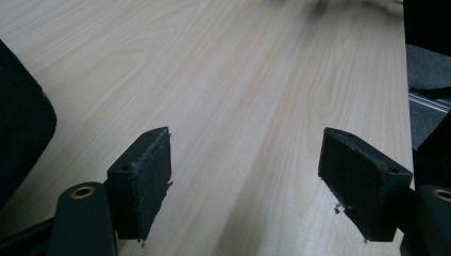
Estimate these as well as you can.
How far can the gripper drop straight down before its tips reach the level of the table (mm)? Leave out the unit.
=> 44
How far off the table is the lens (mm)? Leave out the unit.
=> 140
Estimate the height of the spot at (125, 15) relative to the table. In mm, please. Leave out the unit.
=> 0
